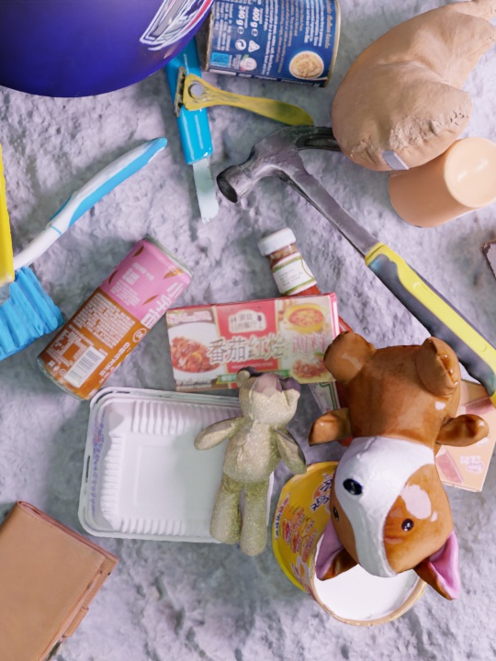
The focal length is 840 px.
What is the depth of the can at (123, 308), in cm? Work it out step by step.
Opposite edges: (170, 252), (56, 384)
Actual size across the line of sight ≈ 15.0 cm
Size in the image = √((170 − 56)² + (384 − 252)²) = 174 px
Distance = focal length × actual size / size in the image = 840 × 15.0 / 174 = 72.4 cm
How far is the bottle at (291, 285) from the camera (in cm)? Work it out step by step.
Opposite edges: (273, 231), (338, 407)
Actual size across the line of sight ≈ 17.2 cm
Size in the image = √((338 − 273)² + (407 − 231)²) = 188 px
Distance = focal length × actual size / size in the image = 840 × 17.2 / 188 = 76.9 cm
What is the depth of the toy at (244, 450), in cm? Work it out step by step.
Opposite edges: (294, 379), (211, 537)
Actual size across the line of sight ≈ 15.0 cm
Size in the image = √((294 − 211)² + (537 − 379)²) = 178 px
Distance = focal length × actual size / size in the image = 840 × 15.0 / 178 = 70.8 cm
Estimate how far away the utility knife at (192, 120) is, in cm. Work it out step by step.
Opposite edges: (180, 52), (210, 220)
Actual size across the line of sight ≈ 15.2 cm
Size in the image = √((210 − 180)² + (220 − 52)²) = 171 px
Distance = focal length × actual size / size in the image = 840 × 15.2 / 171 = 74.7 cm
